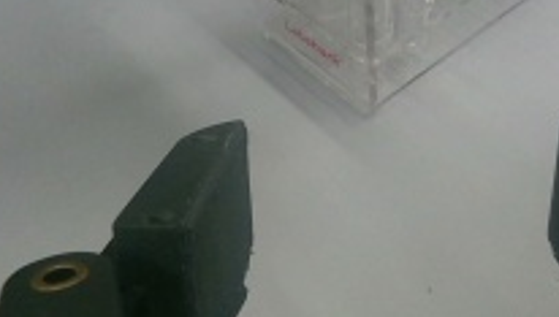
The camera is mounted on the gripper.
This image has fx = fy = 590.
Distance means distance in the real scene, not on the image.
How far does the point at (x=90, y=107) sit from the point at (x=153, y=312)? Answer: Approximately 21.8 cm.
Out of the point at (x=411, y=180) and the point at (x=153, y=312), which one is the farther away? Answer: It's the point at (x=411, y=180).
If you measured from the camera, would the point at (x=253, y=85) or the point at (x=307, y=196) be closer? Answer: I'd say the point at (x=307, y=196).
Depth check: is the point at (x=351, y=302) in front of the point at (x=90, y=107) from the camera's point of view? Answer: Yes.
